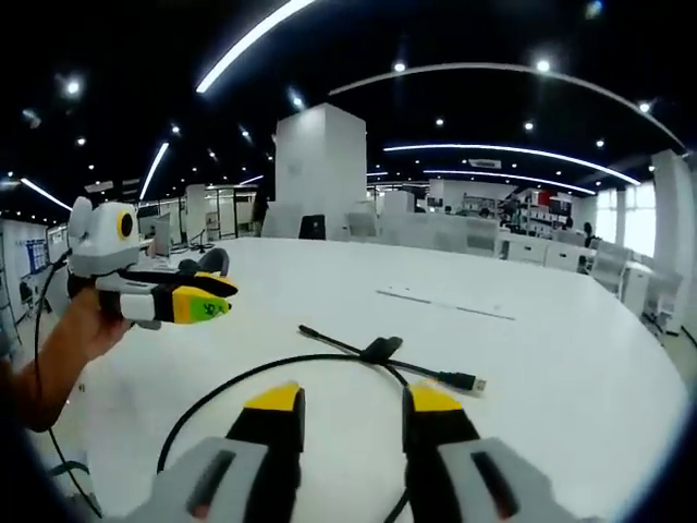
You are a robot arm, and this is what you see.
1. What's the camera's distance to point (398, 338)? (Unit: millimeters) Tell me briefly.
The distance between the lens and point (398, 338) is 307mm.
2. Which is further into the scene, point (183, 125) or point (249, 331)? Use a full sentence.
Measured from the camera, the farther of point (183, 125) and point (249, 331) is point (183, 125).
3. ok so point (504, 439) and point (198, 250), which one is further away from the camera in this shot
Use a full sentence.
Comparing how far point (504, 439) and point (198, 250) are from the camera, the farther is point (198, 250).
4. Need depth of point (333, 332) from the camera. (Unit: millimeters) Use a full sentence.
Relative to the camera, point (333, 332) sits at a depth of 335mm.
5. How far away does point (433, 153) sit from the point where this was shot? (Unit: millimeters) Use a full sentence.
The distance between the camera and point (433, 153) comes out to 4866mm.
